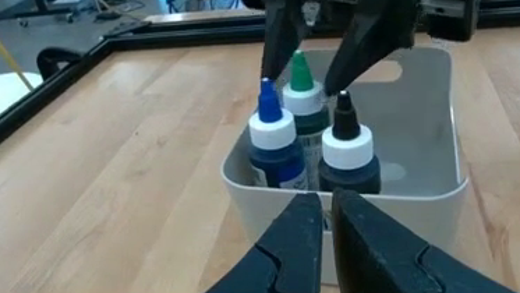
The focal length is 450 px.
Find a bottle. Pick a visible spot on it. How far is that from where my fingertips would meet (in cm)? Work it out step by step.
Where the fingertips would meet: pixel (321, 203), depth ≈ 11.0 cm
Bottle: pixel (349, 165), depth ≈ 25.1 cm
Forward = object depth - fingertip depth = 25.1 - 11.0 = 14.1 cm
Right of the fingertips ≈ 2.8 cm
Down from the fingertips ≈ 0.4 cm
Distance = √(forward² + right² + down²) = √(14.1² + 2.8² + 0.4²) = 14.4 cm
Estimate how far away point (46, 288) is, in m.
0.32
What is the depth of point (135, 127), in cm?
50.2
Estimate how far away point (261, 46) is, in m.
0.67
